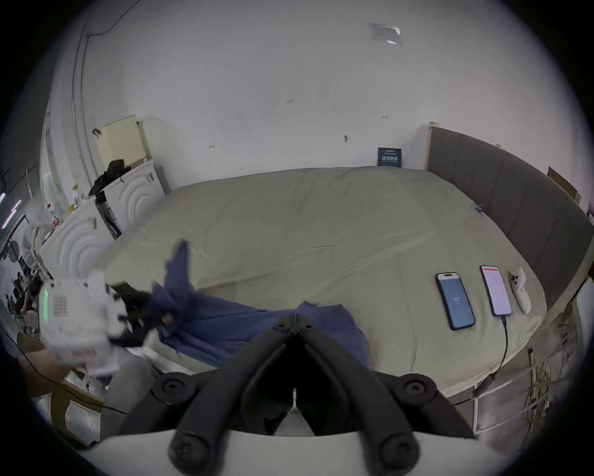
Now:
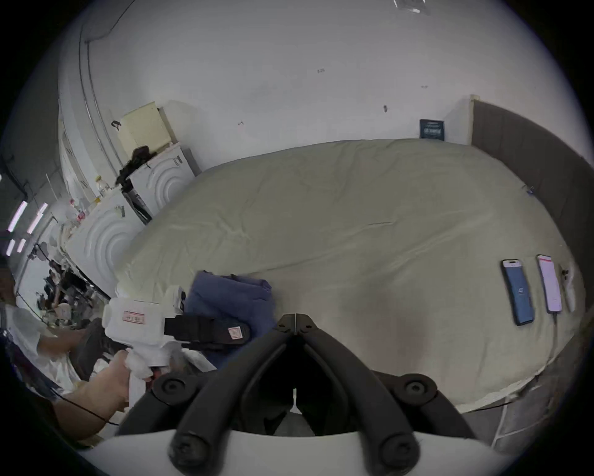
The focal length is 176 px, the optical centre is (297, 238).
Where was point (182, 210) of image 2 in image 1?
[151, 228]
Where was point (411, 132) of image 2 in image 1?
[369, 160]
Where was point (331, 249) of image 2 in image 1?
[278, 268]
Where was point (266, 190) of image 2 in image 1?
[228, 214]
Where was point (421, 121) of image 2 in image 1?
[380, 149]
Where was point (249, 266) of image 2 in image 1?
[208, 282]
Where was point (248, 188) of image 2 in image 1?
[213, 211]
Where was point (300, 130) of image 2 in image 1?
[266, 156]
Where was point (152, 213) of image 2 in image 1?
[121, 228]
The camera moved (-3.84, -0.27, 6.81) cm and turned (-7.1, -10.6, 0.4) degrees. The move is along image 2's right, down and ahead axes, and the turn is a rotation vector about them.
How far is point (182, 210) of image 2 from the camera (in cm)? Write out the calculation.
Same point in image 1: (151, 228)
Lens distortion: too large to triangulate
Depth ≈ 77.2 cm
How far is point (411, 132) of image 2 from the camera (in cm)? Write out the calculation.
Same point in image 1: (369, 160)
Lens distortion: too large to triangulate
Depth ≈ 81.6 cm
